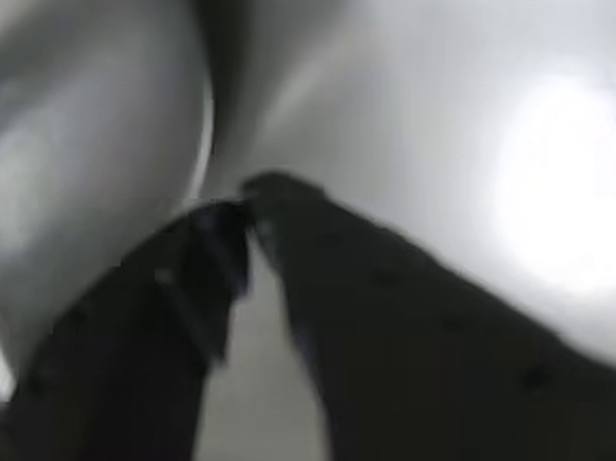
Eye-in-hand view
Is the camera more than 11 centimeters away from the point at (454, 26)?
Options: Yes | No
Yes
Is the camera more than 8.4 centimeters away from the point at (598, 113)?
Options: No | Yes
Yes
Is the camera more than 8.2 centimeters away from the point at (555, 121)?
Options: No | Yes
Yes
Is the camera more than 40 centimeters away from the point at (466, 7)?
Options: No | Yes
No
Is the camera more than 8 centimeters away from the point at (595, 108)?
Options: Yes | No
Yes
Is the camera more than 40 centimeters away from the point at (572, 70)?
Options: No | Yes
No
